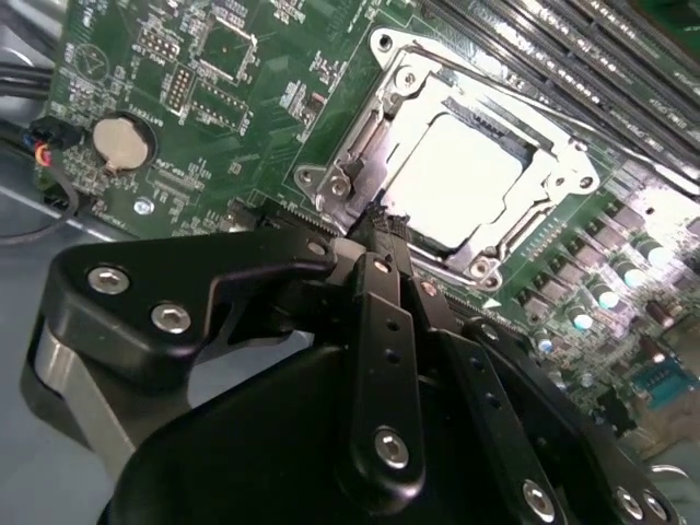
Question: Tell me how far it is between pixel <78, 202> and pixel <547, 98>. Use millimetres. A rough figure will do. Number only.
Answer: 176

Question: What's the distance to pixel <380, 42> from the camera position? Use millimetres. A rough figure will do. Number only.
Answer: 146

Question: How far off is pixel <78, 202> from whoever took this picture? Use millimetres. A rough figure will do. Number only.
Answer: 163

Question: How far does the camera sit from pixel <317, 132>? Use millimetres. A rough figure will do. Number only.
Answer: 161

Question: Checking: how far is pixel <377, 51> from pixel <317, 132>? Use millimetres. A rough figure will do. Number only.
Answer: 35

